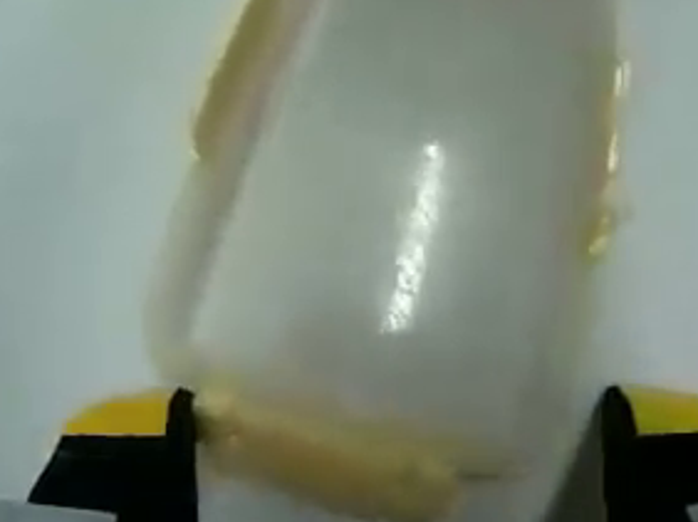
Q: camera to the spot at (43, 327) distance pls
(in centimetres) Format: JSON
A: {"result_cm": 14.3}
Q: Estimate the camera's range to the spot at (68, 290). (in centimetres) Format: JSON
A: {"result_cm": 14.5}
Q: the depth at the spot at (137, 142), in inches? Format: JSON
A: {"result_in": 6.0}
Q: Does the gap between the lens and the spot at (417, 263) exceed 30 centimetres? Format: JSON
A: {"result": false}
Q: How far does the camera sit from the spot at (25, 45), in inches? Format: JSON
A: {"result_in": 6.6}
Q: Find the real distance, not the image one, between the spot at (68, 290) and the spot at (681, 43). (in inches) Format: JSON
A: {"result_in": 8.6}
